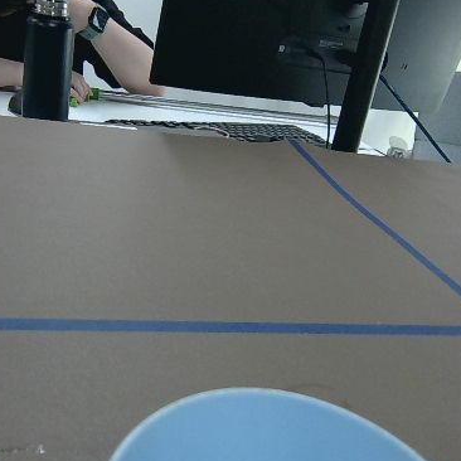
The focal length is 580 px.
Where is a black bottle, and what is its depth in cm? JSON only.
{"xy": [49, 32], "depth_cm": 82.4}
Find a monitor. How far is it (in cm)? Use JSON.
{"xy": [261, 20], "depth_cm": 77.4}
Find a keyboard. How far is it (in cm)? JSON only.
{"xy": [267, 130], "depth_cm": 115.6}
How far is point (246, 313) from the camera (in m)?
0.346
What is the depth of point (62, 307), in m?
0.319
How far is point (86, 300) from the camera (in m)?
0.330
